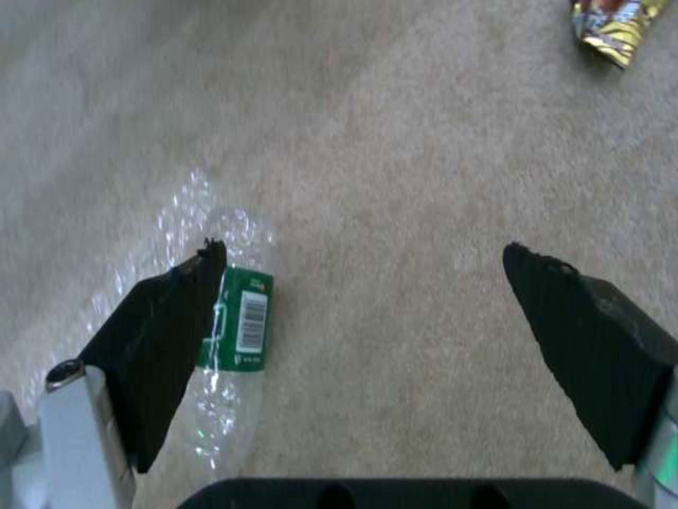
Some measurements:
the spot at (452, 56) or the spot at (164, 305) nearer camera = The spot at (164, 305).
the spot at (538, 266) or the spot at (533, 445) nearer camera = The spot at (538, 266).
the spot at (419, 25) or the spot at (501, 343) nearer camera = The spot at (501, 343).
camera-to-spot at (155, 72) distance = 37.5 centimetres.
